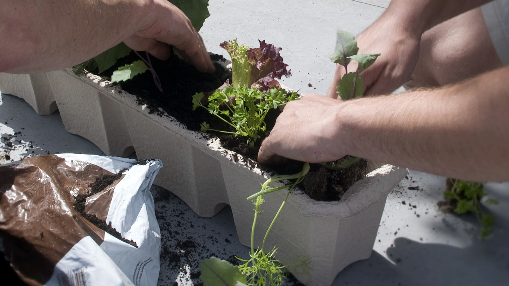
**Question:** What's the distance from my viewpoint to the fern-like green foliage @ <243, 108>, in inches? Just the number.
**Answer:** 40

